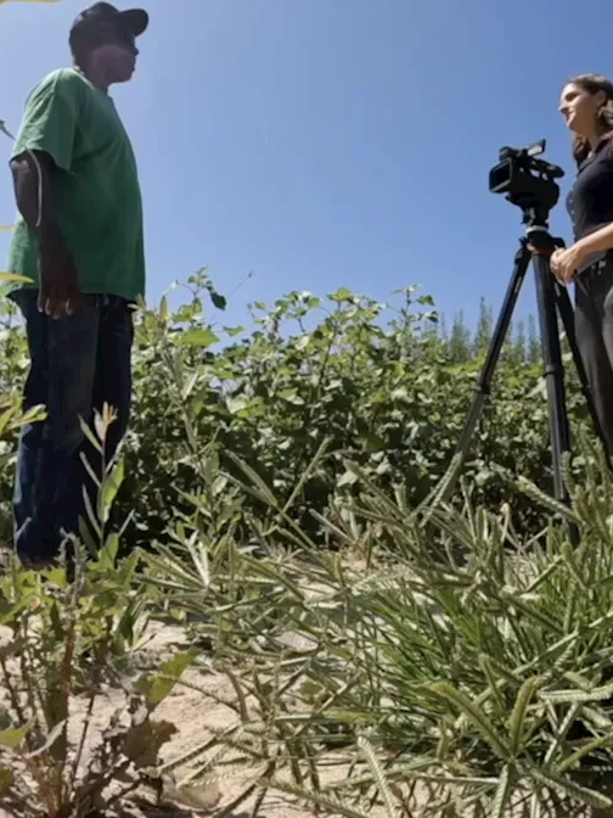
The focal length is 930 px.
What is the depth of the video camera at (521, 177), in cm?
298.8
